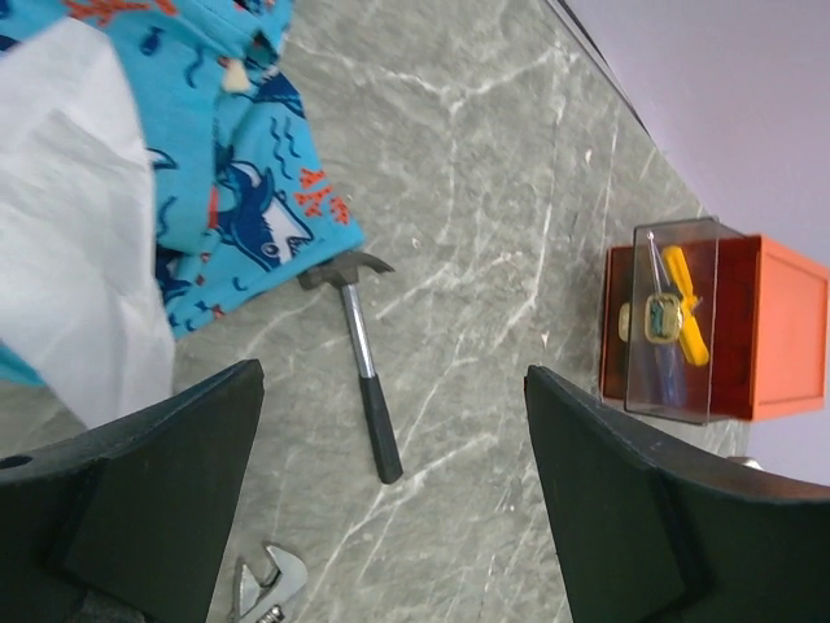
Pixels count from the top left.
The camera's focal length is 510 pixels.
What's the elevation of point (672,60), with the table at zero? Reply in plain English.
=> Point (672,60) is 51mm above the table.
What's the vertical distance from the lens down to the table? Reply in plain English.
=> The camera is 297mm above the table.
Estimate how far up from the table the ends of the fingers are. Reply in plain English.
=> The tool tip's height over the table is 178mm.
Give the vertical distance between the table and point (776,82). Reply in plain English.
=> Point (776,82) is 126mm above the table.
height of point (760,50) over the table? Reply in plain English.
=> Measured up from the table, point (760,50) is at 125mm.
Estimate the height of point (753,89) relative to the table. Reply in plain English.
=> Relative to the table, the height of point (753,89) is 106mm.
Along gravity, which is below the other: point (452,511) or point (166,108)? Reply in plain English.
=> The one that's lower is point (452,511).
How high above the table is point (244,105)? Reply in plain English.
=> Measured up from the table, point (244,105) is at 18mm.
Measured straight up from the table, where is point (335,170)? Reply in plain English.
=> Point (335,170) is 0mm above the table.
